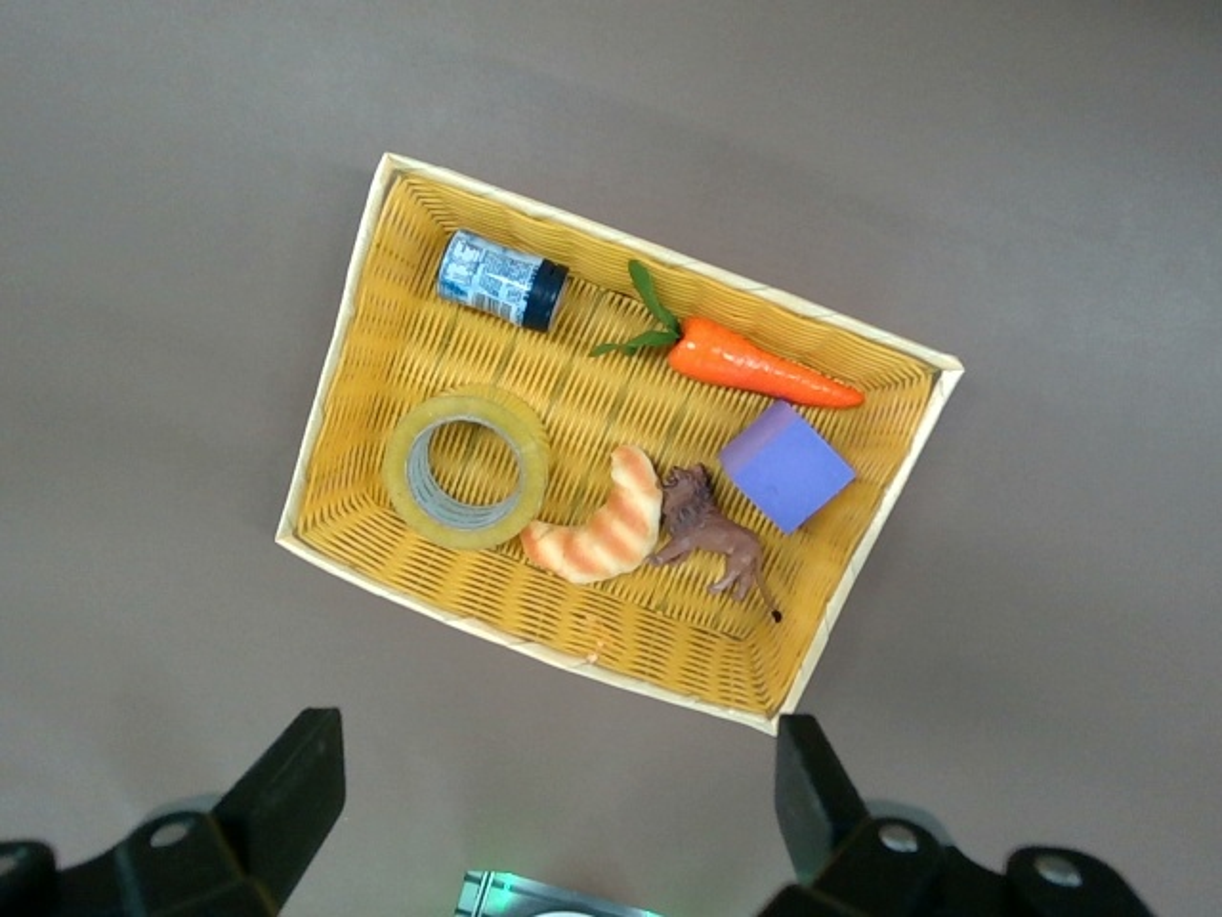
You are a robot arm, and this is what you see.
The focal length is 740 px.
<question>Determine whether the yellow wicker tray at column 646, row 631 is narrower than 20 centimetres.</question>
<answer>no</answer>
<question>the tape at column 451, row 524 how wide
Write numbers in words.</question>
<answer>eleven centimetres</answer>
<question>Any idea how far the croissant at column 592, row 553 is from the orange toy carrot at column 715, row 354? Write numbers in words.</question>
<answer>seventeen centimetres</answer>
